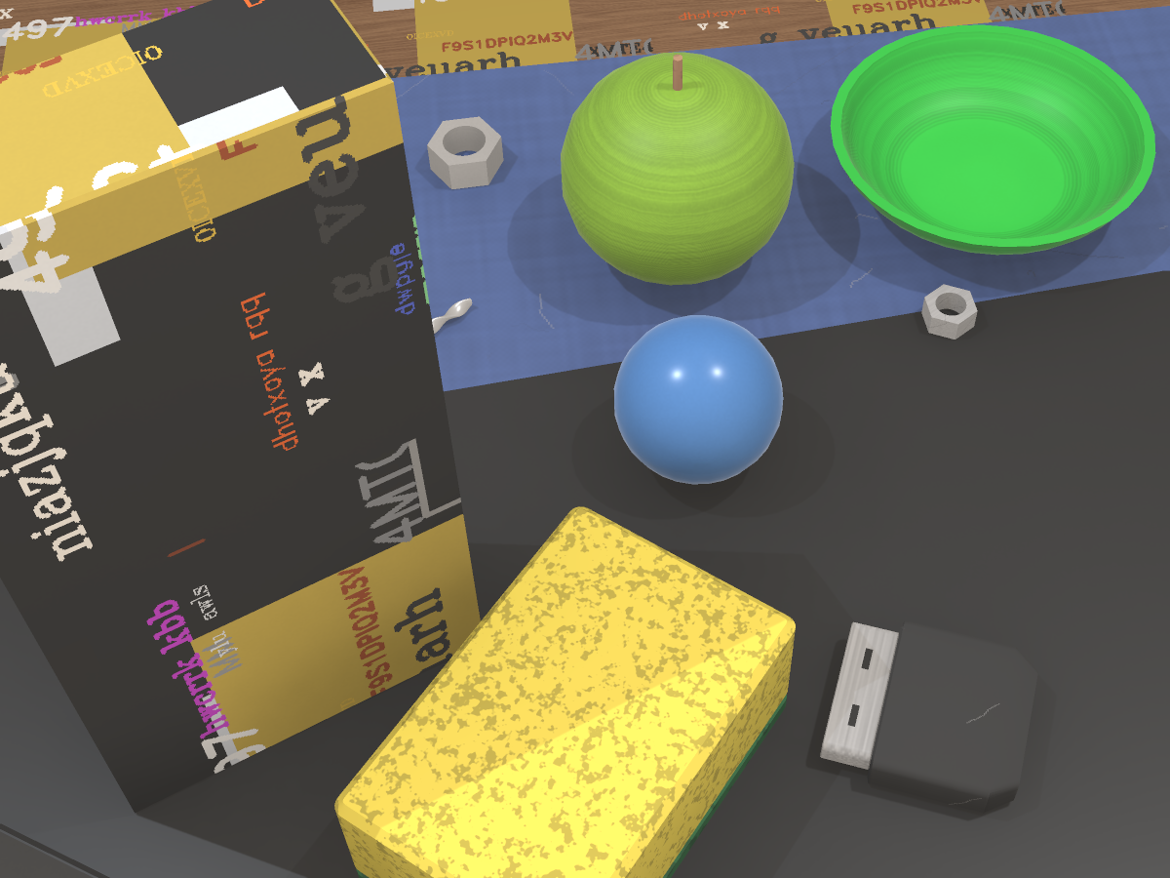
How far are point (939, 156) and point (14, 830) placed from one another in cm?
31.5

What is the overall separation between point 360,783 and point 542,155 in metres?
0.231

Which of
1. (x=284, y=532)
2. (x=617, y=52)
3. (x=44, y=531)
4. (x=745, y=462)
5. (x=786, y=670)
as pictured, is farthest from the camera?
(x=617, y=52)

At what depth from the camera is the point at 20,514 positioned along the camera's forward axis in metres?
0.306

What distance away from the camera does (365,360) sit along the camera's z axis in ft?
1.059

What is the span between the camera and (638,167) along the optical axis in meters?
0.446

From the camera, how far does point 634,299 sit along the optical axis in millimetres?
486

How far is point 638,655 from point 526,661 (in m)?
0.024

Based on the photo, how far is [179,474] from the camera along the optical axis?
319 mm

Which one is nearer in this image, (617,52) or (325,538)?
(325,538)

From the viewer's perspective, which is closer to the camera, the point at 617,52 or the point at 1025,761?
the point at 1025,761

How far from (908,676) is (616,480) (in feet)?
0.309

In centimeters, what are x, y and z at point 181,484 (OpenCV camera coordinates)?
(-7.5, 0.8, 32.2)

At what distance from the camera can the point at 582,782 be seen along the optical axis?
35.5 cm

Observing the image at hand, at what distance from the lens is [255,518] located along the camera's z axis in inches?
13.39

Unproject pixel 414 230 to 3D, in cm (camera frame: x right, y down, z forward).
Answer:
(-3.0, -3.7, 30.4)

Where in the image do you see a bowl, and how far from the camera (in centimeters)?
[992, 139], 51.4 centimeters

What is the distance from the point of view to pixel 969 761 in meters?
0.385
